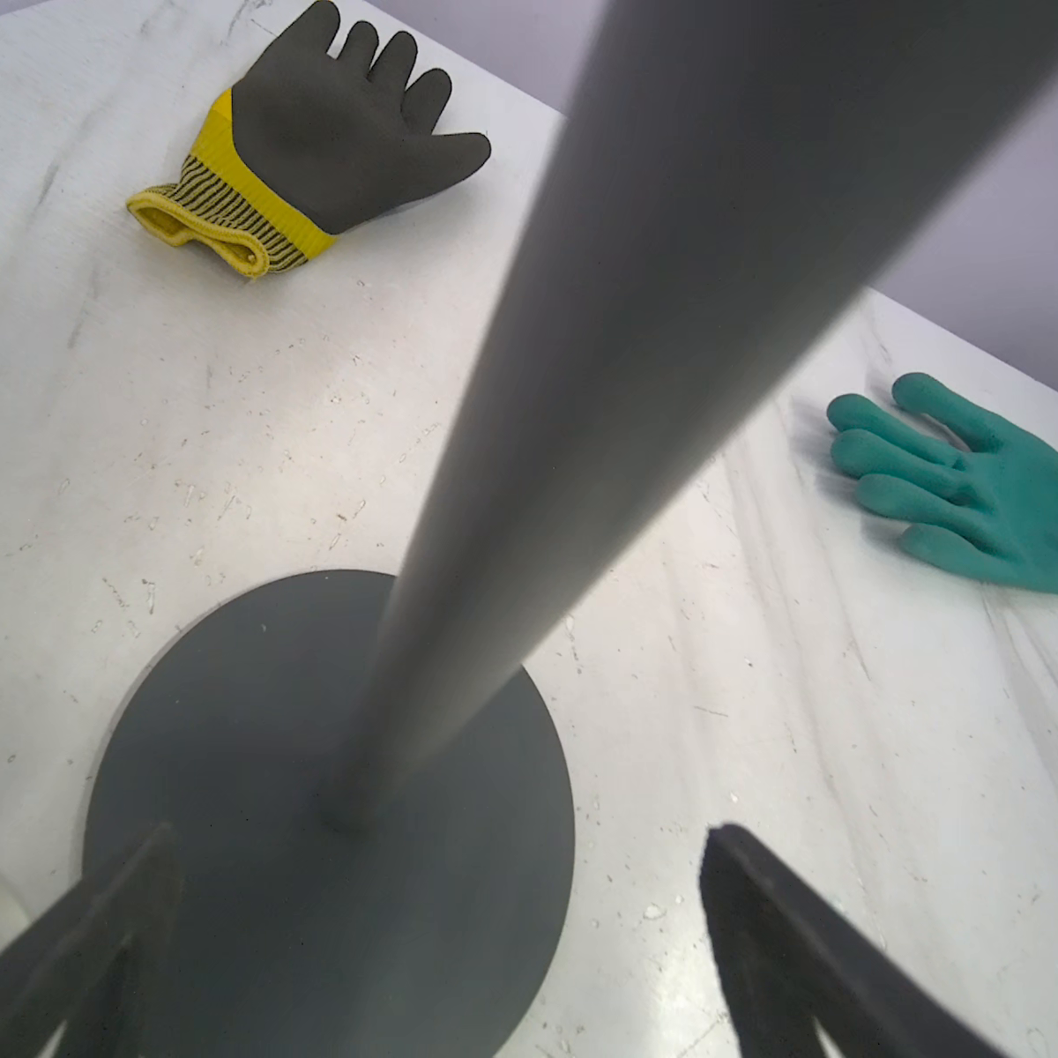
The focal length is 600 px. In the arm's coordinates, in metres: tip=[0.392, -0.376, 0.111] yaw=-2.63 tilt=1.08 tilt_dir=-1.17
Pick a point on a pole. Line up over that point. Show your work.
Pole: pixel (776, 130)
Where the gripper would land: (381, 900)
Offset right in the image ~ 0.000 m
Offset up in the image ~ 0.026 m
Image right, in the arm's axes = (cos(yaw), sin(yaw)) = (cos(-2.63), sin(-2.63)) = (-0.872, -0.490)
Image up, in the arm's axes = (-sin(yaw), cos(yaw)) = (0.490, -0.872)
Move = offset right * image right + offset up * image up = 0.000 * (-0.872, -0.490) + 0.026 * (0.490, -0.872) = (0.013, -0.023) m
Target = tip + move = (0.392, -0.376) + (0.013, -0.023) = (0.405, -0.399) m
Distance to move = sqrt(0.013**2 + (-0.023)**2) = 0.026 m
Lined up before the move (within 0.02 m)? 0.026 >= 0.02, so no
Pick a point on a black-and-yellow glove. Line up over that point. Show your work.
Black-and-yellow glove: pixel (317, 148)
Where the gripper would land: (381, 900)
Offset right in the image ~ -0.055 m
Offset up in the image ~ 0.300 m
Image right, in the arm's axes = (cos(yaw), sin(yaw)) = (cos(-2.63), sin(-2.63)) = (-0.872, -0.490)
Image up, in the arm's axes = (-sin(yaw), cos(yaw)) = (0.490, -0.872)
Move = offset right * image right + offset up * image up = -0.055 * (-0.872, -0.490) + 0.300 * (0.490, -0.872) = (0.195, -0.235) m
Target = tip + move = (0.392, -0.376) + (0.195, -0.235) = (0.587, -0.611) m
Distance to move = sqrt(0.195**2 + (-0.235)**2) = 0.305 m
Lined up before the move (within 0.02 m)? 0.305 >= 0.02, so no
